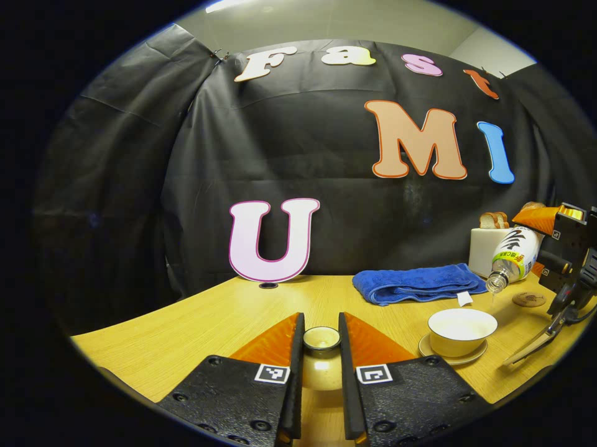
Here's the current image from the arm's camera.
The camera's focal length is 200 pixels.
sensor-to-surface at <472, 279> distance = 345 mm.
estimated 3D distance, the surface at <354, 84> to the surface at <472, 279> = 833 mm.
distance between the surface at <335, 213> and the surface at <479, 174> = 543 mm.
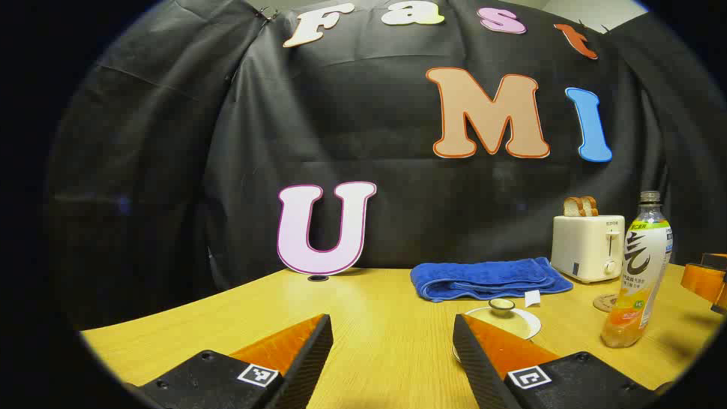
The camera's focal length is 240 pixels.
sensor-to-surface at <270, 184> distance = 716 mm.
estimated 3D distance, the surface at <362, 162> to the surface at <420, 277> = 390 mm.
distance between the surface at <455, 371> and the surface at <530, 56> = 956 mm.
